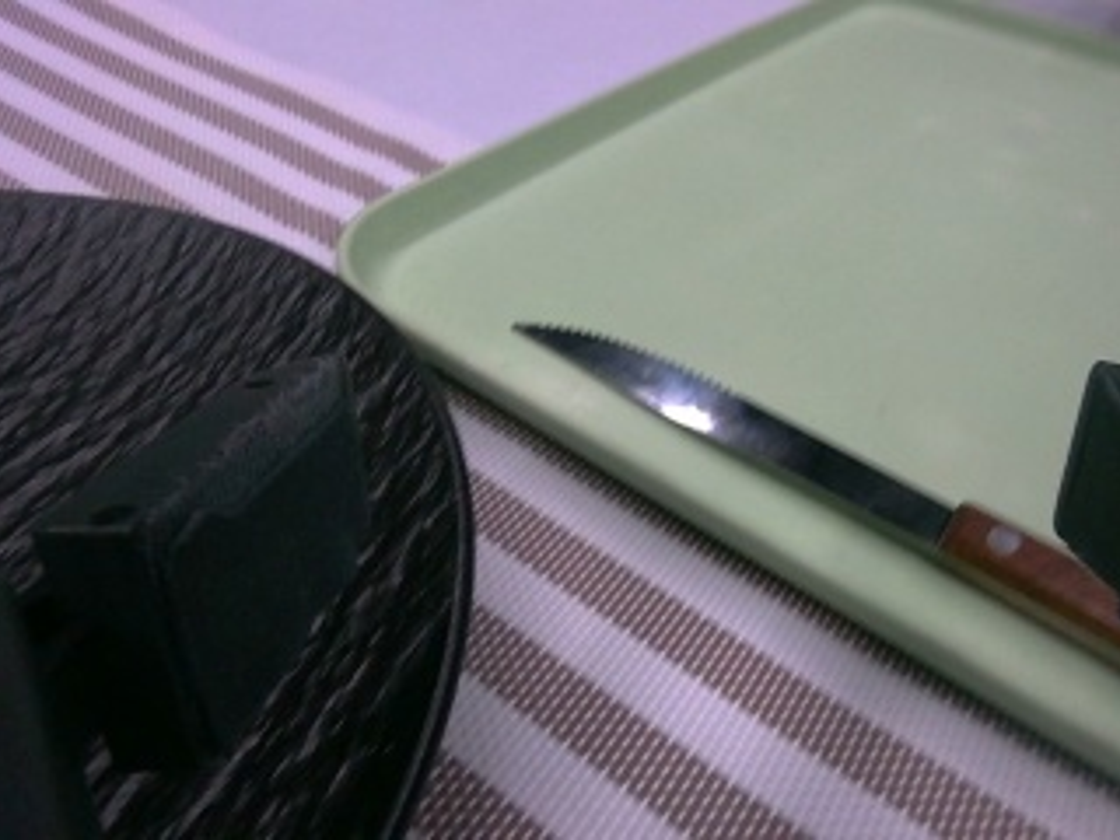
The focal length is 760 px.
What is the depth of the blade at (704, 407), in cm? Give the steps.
True size ~ 10.2 cm
Opposite edges: (543, 327), (944, 527)
Size in the image = sqrt((944 - 543)**2 + (527 - 327)**2) = 448 px
Depth = focal length * true size / size in the image = 760 * 10.2 / 448 = 17.3 cm
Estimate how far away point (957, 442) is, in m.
0.176
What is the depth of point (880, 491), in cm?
15.8
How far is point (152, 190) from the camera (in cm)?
21.7
